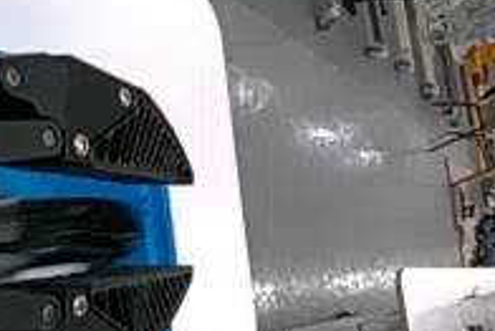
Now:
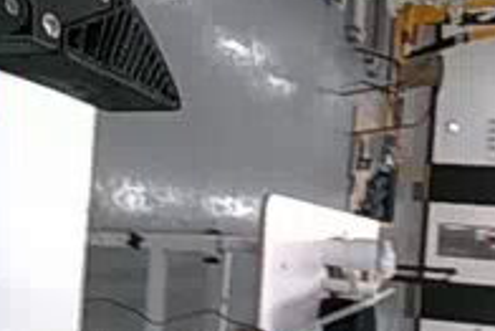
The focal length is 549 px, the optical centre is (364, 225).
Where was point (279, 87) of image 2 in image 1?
[371, 159]
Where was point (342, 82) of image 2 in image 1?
[428, 139]
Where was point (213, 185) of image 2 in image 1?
[332, 268]
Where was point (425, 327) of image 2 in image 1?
out of view
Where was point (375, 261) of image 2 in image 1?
out of view
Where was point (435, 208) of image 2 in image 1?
out of view
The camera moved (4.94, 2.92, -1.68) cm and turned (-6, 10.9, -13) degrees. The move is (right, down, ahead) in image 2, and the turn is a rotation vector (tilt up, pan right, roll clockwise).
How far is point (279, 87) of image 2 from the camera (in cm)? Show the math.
Match in image 1: (371, 159)
Lens distortion: small
With the camera's turn undone = (371, 159) rotated by (6, -10.9, 13) degrees = (287, 90)
Shift in x = 287 - 279 = 8 px, too small to triangulate
Depth by eye ≈ 300.1 cm
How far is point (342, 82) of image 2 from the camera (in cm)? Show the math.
Match in image 1: (428, 139)
Lens distortion: small
With the camera's turn undone = (428, 139) rotated by (6, -10.9, 13) degrees = (349, 85)
Shift in x = 349 - 342 = 7 px, too small to triangulate
Depth by eye ≈ 424.4 cm
